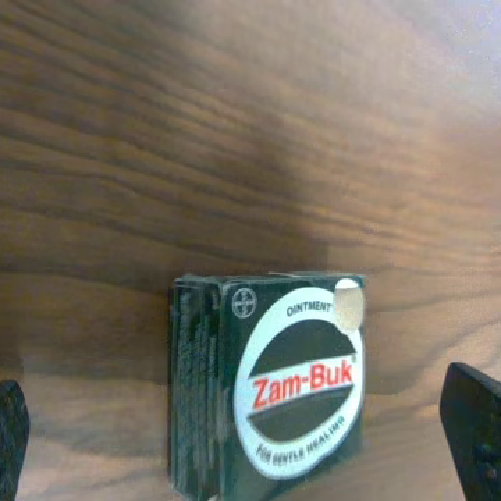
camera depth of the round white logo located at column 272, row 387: 121 mm
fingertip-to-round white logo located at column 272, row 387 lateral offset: 14 mm right
